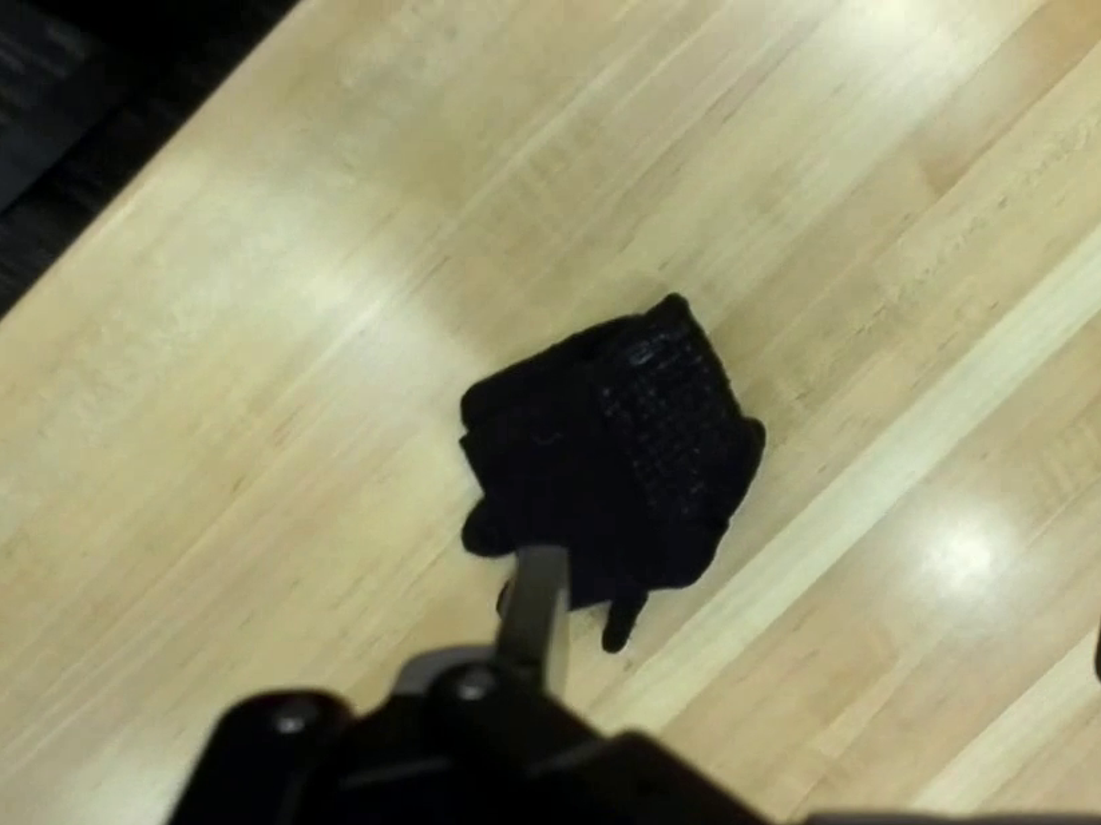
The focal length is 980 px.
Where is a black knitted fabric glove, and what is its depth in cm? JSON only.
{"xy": [613, 445], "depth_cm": 35.0}
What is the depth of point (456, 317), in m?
0.36
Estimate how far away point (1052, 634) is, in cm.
41.9
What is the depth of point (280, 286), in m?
0.35
